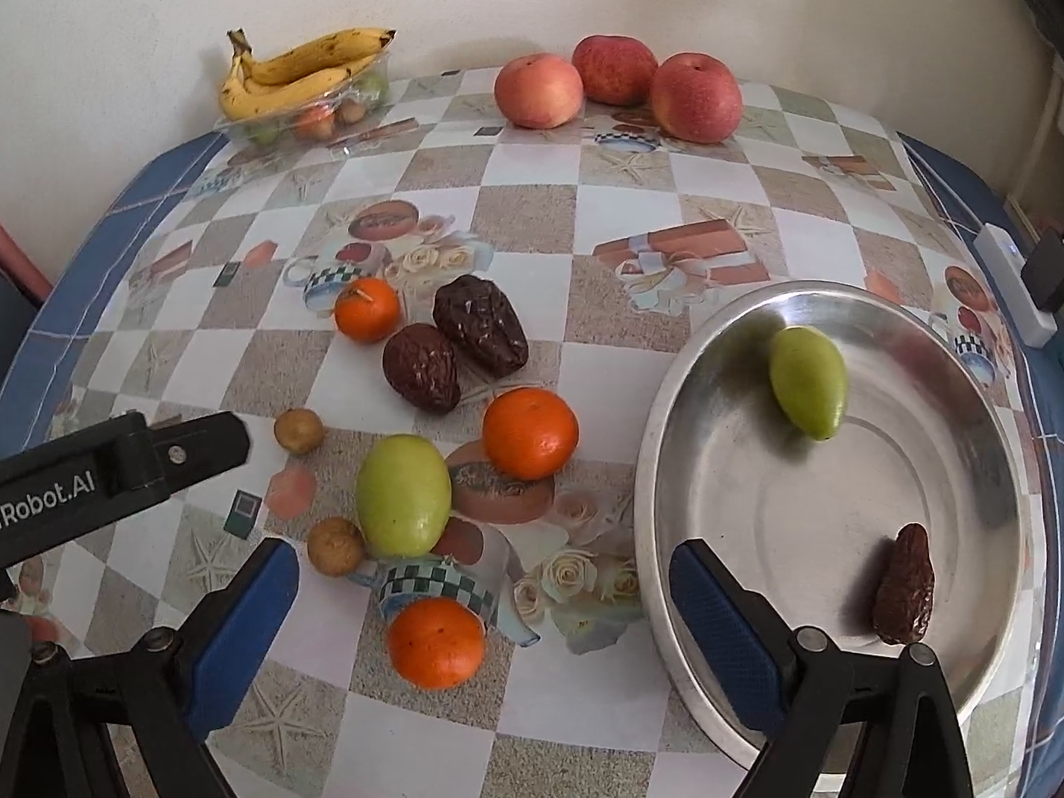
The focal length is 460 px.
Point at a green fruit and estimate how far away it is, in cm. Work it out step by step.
Pixel: (405, 492)
Endpoints: (403, 434), (403, 556)
Size in pixels = 556 − 434 = 122 px
Real size ≈ 4.9 cm
Depth = focal length × real size / size in pixels = 460 × 4.9 / 122 = 18.5 cm
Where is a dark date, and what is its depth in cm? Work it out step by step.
Pixel: (472, 310)
Endpoints: (445, 285), (524, 364)
Size in pixels = √((524 − 445)² + (364 − 285)²) = 112 px
Real size ≈ 5.5 cm
Depth = focal length × real size / size in pixels = 460 × 5.5 / 112 = 22.6 cm
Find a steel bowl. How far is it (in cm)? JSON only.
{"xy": [799, 515], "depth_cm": 16.8}
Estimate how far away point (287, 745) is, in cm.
15.8
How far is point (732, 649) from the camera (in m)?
0.07
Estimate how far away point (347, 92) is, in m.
0.34
